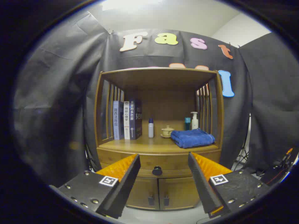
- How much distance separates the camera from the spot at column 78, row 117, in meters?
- 0.666 m
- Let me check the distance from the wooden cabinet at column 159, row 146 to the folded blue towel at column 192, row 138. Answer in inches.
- 6.0 in
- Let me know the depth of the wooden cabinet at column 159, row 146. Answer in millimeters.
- 436 mm
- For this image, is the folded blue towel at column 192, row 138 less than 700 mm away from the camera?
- yep
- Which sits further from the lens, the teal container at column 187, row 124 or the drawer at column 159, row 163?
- the teal container
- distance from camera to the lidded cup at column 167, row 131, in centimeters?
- 58.9 cm
